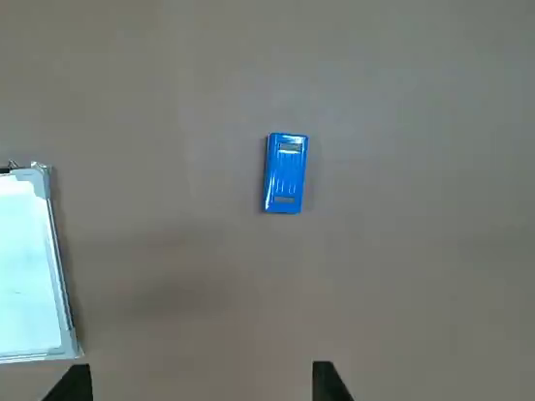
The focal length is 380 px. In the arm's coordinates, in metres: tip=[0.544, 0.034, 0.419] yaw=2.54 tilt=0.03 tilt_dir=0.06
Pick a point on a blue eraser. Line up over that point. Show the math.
Blue eraser: pixel (286, 153)
Where the gripper would land: (227, 233)
Offset right in the image ≈ 0.082 m
Offset up in the image ≈ 0.113 m
Image right, in the arm's axes = (cos(yaw), sin(yaw)) = (cos(2.54), sin(2.54)) = (-0.824, 0.566)
Image up, in the arm's axes = (-sin(yaw), cos(yaw)) = (-0.566, -0.824)
Move = offset right · image right + offset up · image up = 0.082 · (-0.824, 0.566) + 0.113 · (-0.566, -0.824) = (-0.132, -0.047) m
Target = tip + move = (0.544, 0.034) + (-0.132, -0.047) = (0.412, -0.013) m
Length of the move = √((-0.132)² + (-0.047)²) = 0.140 m
Lined up before the move (within 0.02 m)? 0.140 ≥ 0.02, so no
